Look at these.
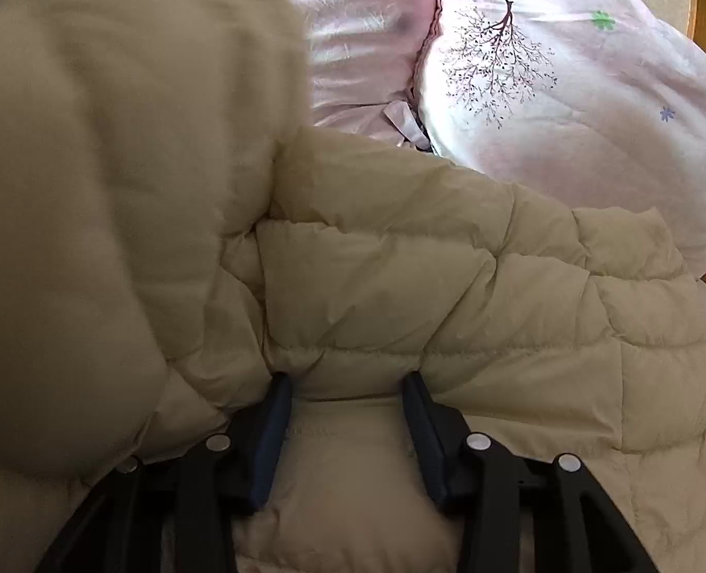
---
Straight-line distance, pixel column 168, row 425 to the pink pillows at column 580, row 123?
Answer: 39.3 centimetres.
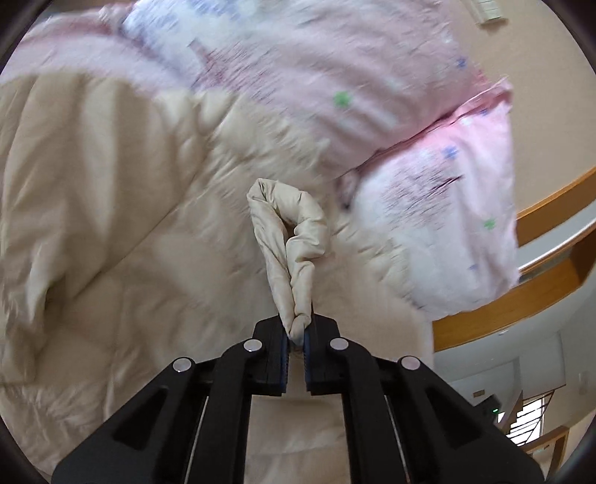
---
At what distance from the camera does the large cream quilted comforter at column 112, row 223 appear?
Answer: 8.5 centimetres.
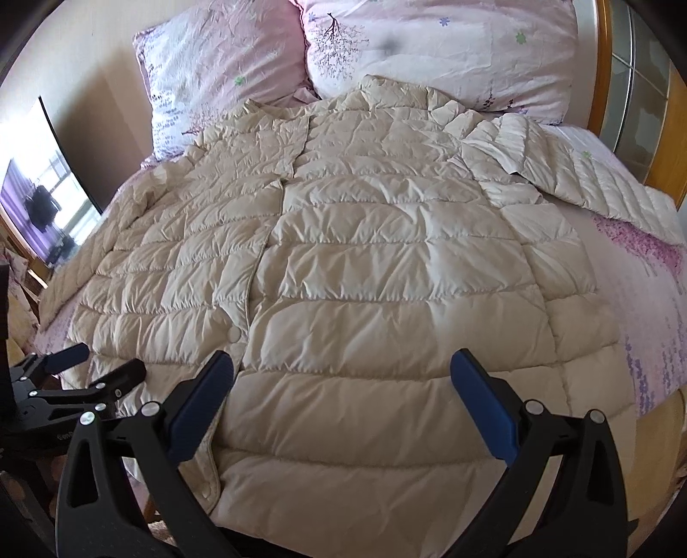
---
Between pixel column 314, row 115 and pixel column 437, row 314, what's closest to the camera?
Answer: Pixel column 437, row 314.
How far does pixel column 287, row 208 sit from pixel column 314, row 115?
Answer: 26.5 centimetres.
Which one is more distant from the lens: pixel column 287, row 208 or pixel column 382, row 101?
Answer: Pixel column 382, row 101.
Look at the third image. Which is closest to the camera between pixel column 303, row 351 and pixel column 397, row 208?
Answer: Pixel column 303, row 351.
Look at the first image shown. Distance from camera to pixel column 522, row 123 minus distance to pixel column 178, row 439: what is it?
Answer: 19.7 centimetres.
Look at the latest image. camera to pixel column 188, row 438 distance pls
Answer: 6.3 centimetres.
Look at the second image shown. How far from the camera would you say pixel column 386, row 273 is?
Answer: 33.4 centimetres.
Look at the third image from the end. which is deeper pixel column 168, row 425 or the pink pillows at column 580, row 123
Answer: The pink pillows at column 580, row 123.
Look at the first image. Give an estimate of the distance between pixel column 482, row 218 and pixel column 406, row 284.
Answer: 4.3 centimetres.
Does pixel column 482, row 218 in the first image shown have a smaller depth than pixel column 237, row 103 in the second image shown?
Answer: Yes.
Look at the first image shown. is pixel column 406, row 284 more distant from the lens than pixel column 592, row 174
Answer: No.
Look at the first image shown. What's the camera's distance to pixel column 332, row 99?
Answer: 29.4 centimetres.
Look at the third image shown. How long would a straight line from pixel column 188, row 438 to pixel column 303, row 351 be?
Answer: 7.0 centimetres.
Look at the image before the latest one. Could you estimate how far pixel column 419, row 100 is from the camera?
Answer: 24.2 centimetres.
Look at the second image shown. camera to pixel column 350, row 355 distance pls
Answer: 7.2 centimetres.
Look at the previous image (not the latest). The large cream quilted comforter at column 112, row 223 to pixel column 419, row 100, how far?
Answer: 35.9 centimetres.
